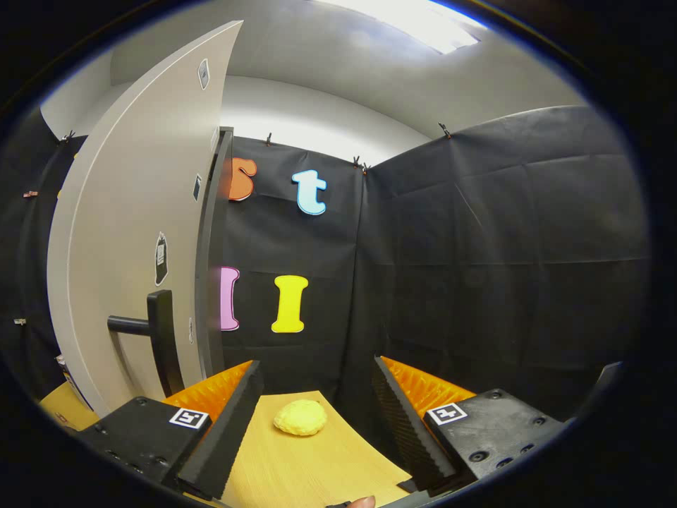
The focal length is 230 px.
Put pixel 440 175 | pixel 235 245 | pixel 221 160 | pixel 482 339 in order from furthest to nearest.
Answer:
pixel 235 245
pixel 440 175
pixel 482 339
pixel 221 160

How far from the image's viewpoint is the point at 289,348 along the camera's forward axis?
95.8 centimetres

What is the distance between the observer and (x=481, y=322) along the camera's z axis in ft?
1.733

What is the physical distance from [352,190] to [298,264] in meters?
0.536

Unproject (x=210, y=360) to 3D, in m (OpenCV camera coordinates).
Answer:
(-0.224, 0.217, 0.315)

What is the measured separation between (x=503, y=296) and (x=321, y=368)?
0.921 m

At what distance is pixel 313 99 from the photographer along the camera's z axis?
1.296 meters

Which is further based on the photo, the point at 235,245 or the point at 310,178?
the point at 310,178

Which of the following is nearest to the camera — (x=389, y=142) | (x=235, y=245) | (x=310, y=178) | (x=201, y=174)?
(x=201, y=174)

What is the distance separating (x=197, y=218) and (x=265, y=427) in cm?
71.0

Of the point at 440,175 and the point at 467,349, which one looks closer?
the point at 467,349

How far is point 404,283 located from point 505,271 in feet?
1.313

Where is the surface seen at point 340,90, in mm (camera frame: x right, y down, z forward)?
(65, -1511, 1388)

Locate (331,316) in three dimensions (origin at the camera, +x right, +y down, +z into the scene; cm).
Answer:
(-2.8, 34.4, 105.8)

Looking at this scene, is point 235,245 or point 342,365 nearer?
point 235,245

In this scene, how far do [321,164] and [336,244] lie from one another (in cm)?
48.9

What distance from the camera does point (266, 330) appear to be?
0.918 meters

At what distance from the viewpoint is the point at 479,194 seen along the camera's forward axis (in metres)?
0.578

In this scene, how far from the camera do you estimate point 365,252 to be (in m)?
1.064

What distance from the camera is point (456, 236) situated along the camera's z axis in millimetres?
654

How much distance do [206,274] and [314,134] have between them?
4.132ft

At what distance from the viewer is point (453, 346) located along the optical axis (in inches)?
23.09

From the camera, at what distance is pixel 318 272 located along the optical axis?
1.043 m
